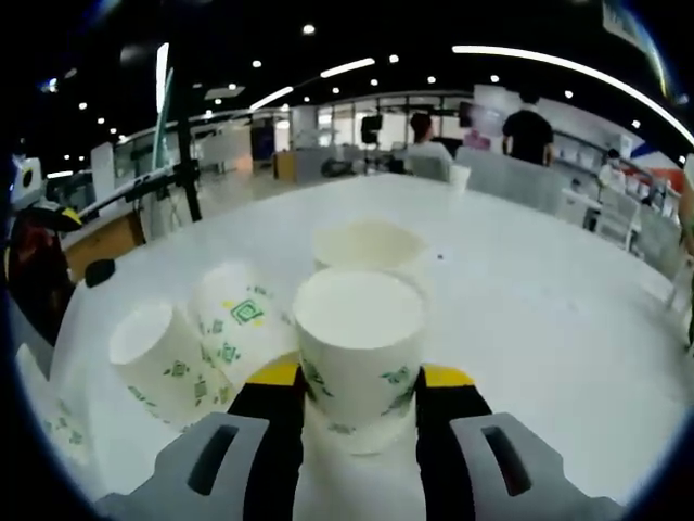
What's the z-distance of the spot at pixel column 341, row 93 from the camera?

5.316 meters

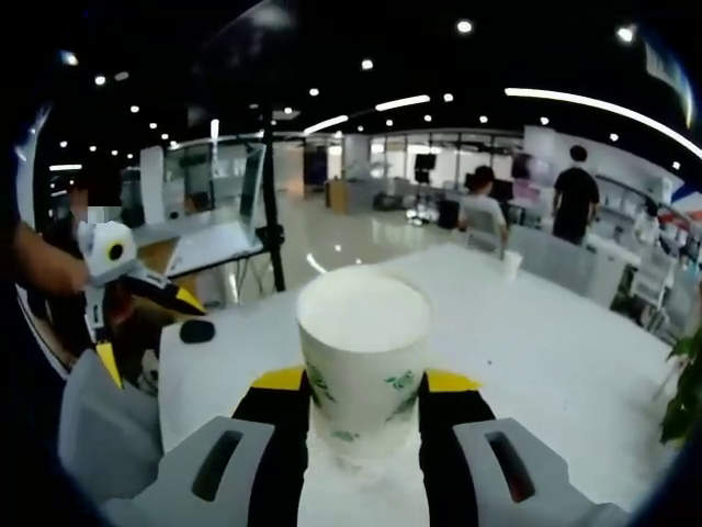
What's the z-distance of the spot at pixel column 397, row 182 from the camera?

6.485 meters

